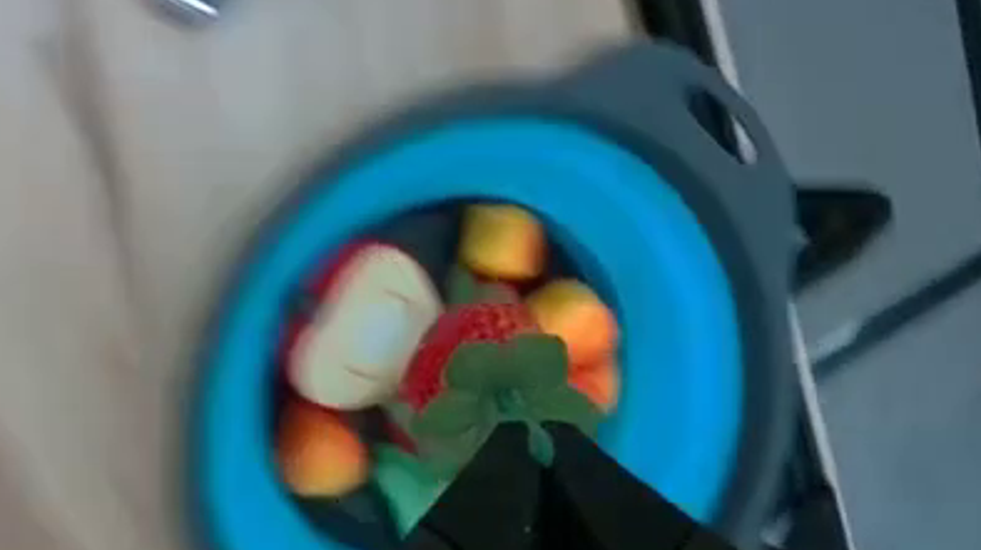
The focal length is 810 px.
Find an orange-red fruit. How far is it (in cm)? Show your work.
Position in the image: (322, 451)
Edge pixels: (323, 409), (323, 496)
Apparent size = 496 − 409 = 87 px
True size ≈ 2.9 cm
Distance from the camera = focal length × true size ÷ apparent size = 810 × 2.9 ÷ 87 = 27.0 cm
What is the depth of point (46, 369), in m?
0.30
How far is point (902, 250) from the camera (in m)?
1.71
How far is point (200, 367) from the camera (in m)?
0.21
